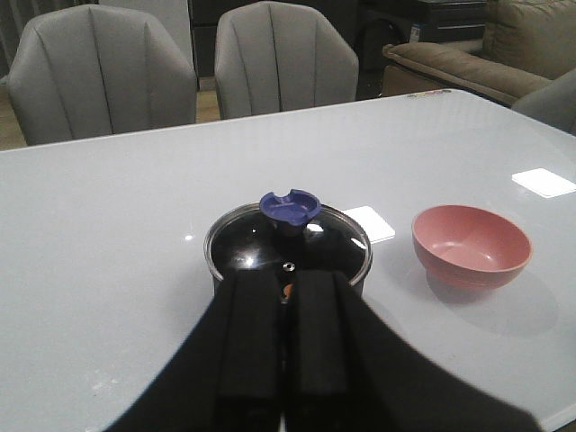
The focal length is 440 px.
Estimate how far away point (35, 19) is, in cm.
123.2
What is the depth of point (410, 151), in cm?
88.1
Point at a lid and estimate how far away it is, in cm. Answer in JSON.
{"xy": [245, 238], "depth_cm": 47.4}
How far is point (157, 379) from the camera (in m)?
0.070
